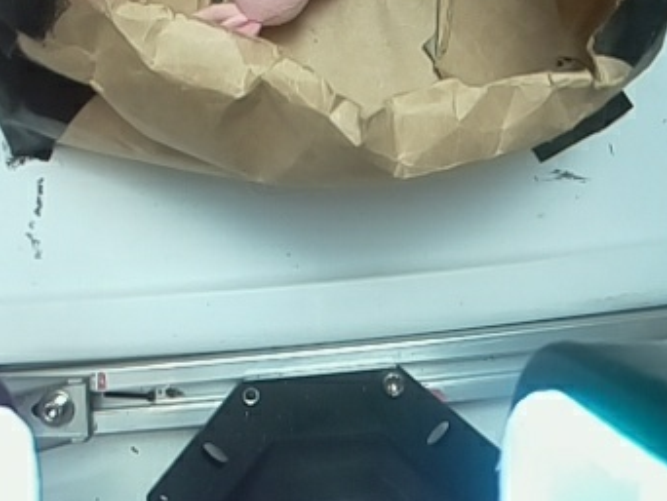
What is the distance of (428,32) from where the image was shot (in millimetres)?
283

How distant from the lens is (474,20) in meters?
0.284

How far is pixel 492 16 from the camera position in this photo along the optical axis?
28.5 cm

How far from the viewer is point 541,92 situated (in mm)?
183

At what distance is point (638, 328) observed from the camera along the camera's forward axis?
0.992 ft

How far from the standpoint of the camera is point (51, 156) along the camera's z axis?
0.888 ft

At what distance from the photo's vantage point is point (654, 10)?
0.182m
